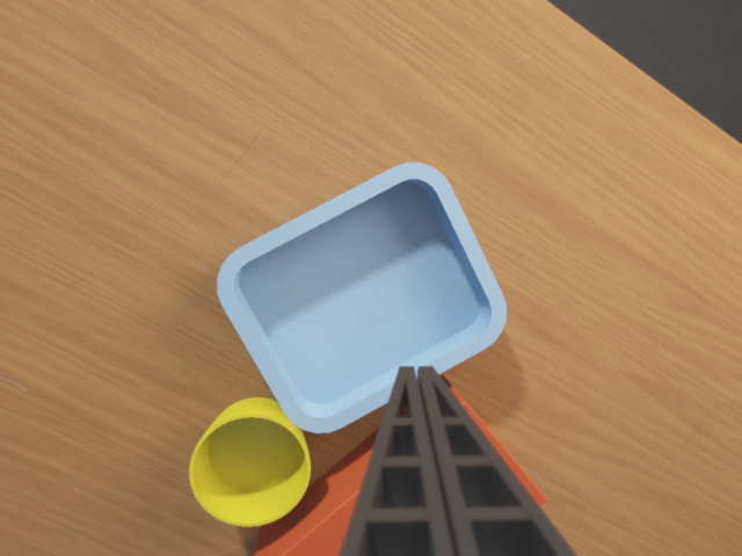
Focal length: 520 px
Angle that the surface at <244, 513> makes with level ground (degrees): 84 deg
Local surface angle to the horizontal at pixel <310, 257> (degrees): 0 deg
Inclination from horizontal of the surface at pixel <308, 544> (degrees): 0 deg
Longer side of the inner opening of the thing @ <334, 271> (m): 0.10 m
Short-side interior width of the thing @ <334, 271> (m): 0.08 m
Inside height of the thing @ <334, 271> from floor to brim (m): 0.02 m
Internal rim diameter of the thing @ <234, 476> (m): 0.05 m
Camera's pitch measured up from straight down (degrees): 10 deg
